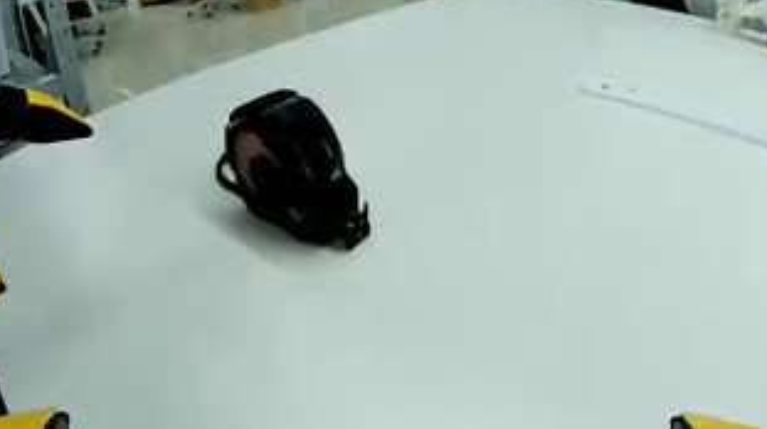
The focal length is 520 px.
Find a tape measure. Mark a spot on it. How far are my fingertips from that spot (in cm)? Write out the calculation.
Where the fingertips would meet: at (388, 405), depth ≈ 12.5 cm
Tape measure: at (289, 166), depth ≈ 31.1 cm
Ahead = object depth − fingertip depth = 31.1 − 12.5 = 18.6 cm
Right of the fingertips ≈ -5.4 cm
Down from the fingertips ≈ -6.3 cm
Straight-line distance = √(ahead² + right² + down²) = √(18.6² + (-5.4)² + (-6.3)²) = 20.4 cm
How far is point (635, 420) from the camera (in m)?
0.19
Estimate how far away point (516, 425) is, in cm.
20.0
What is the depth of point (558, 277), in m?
0.28
